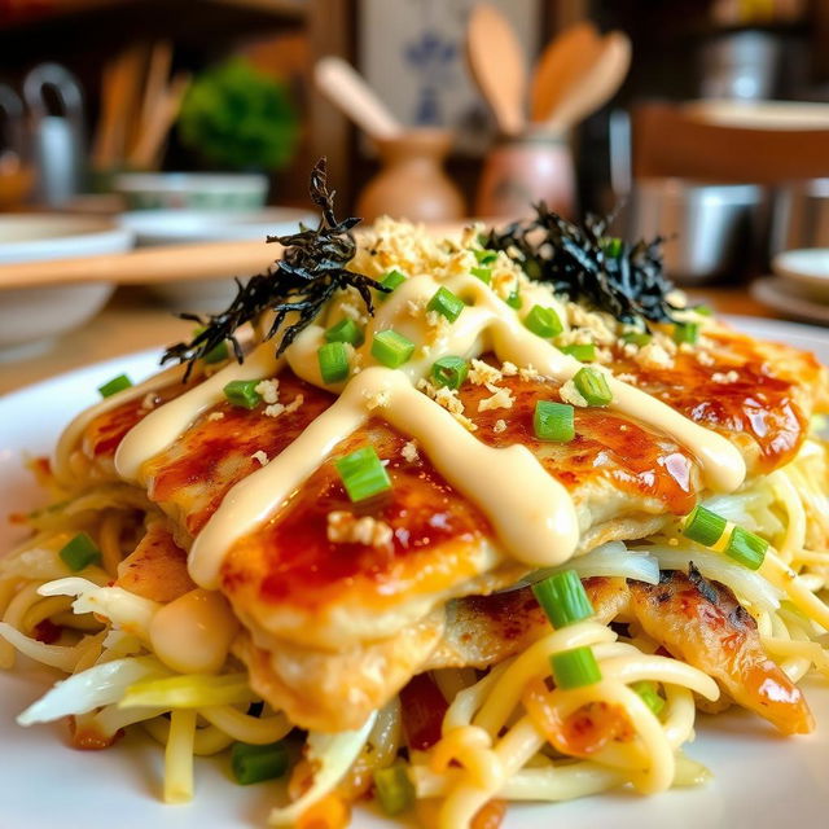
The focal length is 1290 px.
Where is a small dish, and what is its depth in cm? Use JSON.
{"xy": [192, 191], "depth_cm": 115.8}
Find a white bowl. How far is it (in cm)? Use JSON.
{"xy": [209, 233], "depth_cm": 101.3}
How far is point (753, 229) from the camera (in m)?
1.057
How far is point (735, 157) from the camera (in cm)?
133.3
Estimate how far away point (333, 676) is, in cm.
53.1
